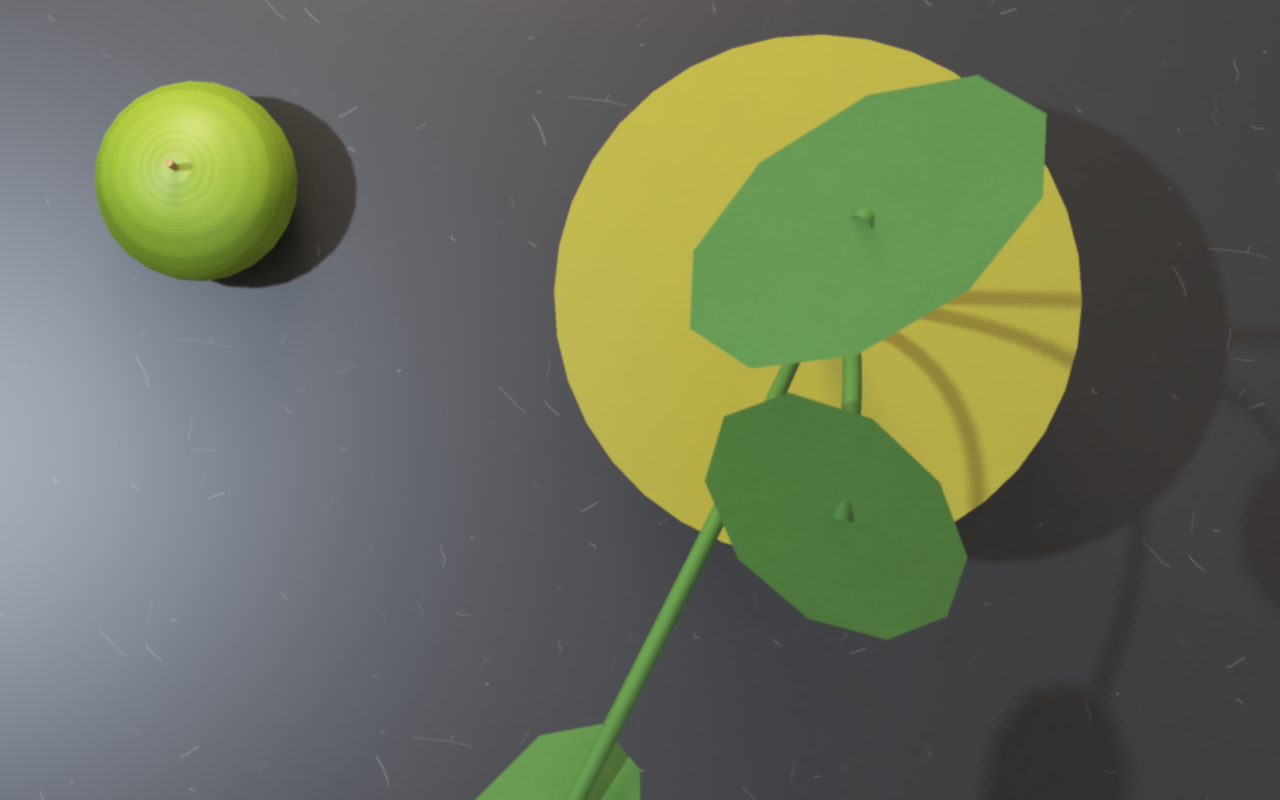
The spot at (876, 146) sits 35.2 cm from the camera.
Looking through the camera, the spot at (255, 657) is about 73.1 cm away.
In the real scene, the spot at (255, 657) and the spot at (22, 265) are separated by 15.9 cm, point to point.
Judging by eye, the spot at (209, 275) is 70.2 cm from the camera.
